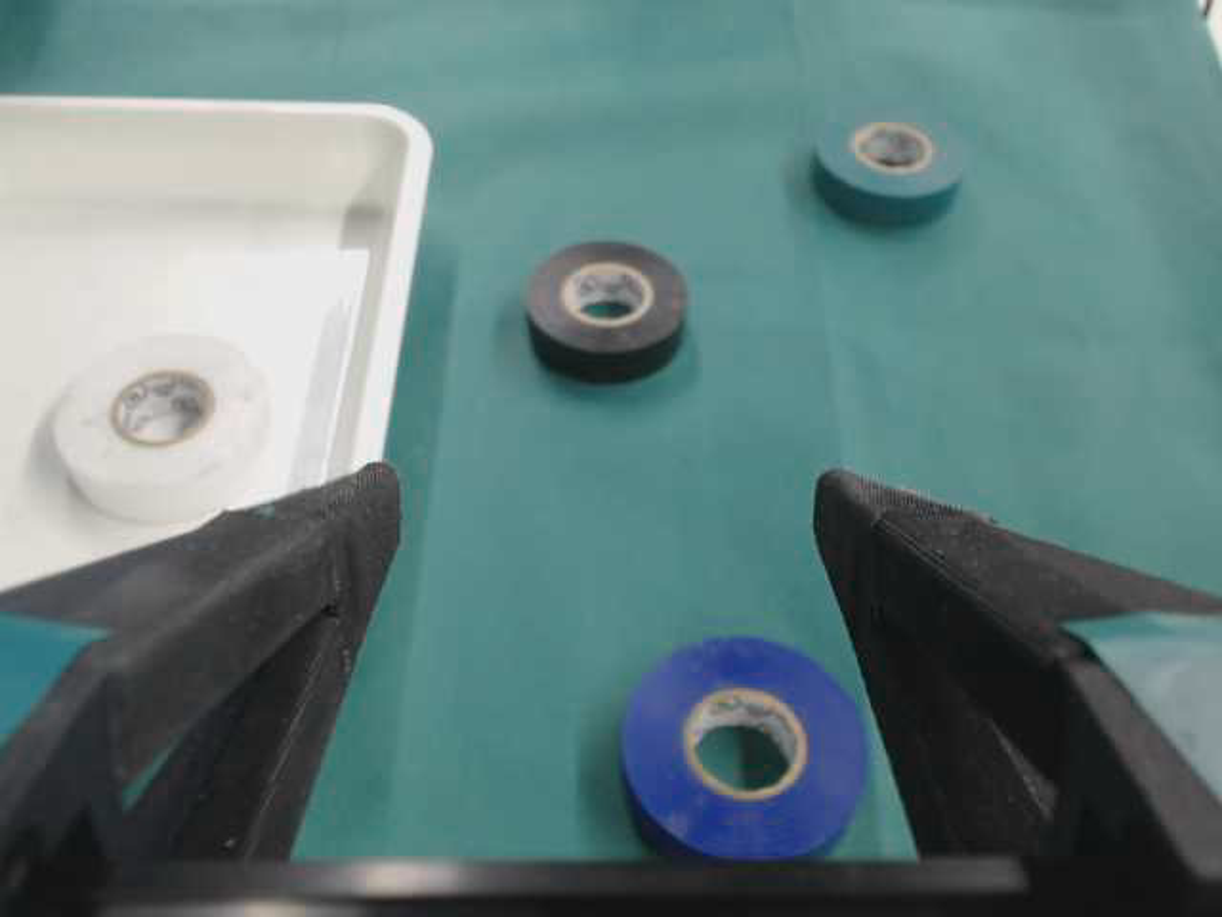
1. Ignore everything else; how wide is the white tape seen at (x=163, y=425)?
7.5 cm
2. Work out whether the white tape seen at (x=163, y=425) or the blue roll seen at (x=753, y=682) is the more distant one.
the white tape
